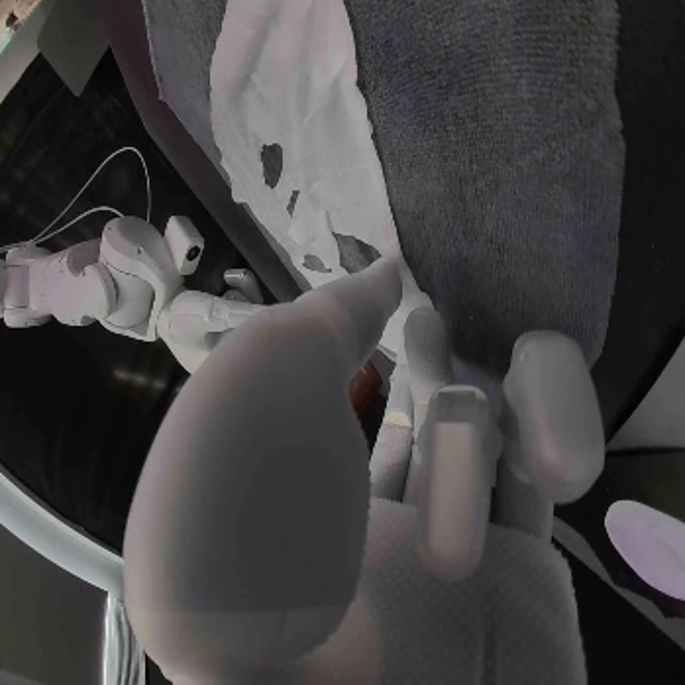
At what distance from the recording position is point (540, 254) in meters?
0.064

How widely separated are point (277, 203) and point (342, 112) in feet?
0.384

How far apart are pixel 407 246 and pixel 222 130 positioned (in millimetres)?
154

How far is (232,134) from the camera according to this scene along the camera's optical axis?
158mm

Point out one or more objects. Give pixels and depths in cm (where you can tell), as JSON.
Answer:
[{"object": "pale disc", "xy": [672, 556]}, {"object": "mask", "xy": [293, 120], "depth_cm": 10.7}]

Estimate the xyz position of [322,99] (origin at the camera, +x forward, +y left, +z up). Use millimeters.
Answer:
(85, 7, 74)

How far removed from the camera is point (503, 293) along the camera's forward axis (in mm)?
87

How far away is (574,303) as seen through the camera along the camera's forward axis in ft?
0.205

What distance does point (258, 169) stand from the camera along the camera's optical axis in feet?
0.565

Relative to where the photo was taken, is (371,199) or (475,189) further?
(371,199)

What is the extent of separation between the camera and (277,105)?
10.5 centimetres

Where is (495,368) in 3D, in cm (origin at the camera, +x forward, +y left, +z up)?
(12.3, -7.9, -0.9)

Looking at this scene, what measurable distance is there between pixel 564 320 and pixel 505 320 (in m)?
0.027

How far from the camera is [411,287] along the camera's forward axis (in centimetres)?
13.8

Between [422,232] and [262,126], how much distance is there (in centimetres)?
10.1

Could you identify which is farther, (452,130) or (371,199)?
(371,199)

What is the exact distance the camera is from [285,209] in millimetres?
187
